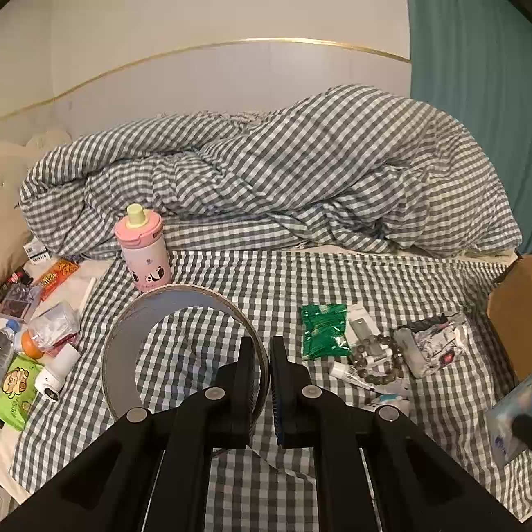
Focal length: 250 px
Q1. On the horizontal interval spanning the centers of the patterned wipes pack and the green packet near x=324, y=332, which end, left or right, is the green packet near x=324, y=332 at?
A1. left

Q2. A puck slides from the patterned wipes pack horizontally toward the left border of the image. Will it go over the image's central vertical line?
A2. yes

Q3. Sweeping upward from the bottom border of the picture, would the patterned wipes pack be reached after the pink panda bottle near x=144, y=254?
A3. no

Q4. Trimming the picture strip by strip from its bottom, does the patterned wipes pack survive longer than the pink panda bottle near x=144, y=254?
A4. no

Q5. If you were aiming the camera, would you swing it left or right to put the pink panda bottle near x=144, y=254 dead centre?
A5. left

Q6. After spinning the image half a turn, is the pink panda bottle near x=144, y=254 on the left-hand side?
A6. no

